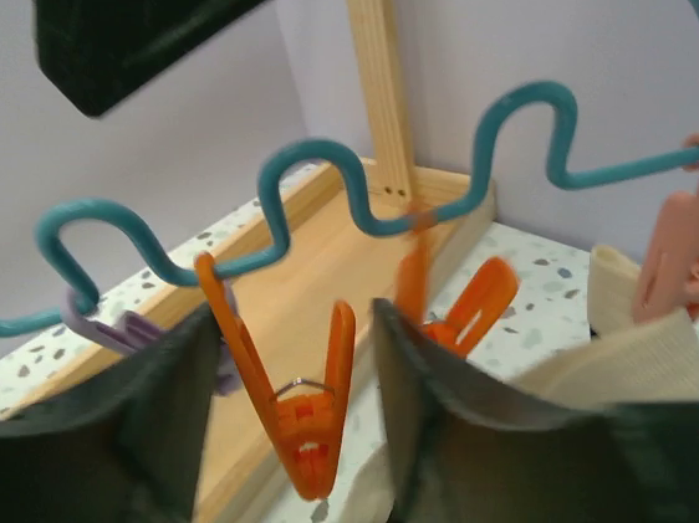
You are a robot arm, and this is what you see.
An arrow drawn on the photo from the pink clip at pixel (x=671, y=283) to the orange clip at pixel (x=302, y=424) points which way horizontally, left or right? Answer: Left.
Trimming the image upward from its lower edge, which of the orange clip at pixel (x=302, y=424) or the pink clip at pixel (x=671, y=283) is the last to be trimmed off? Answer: The pink clip.
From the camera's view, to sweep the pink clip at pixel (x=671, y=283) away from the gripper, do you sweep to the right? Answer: Yes.
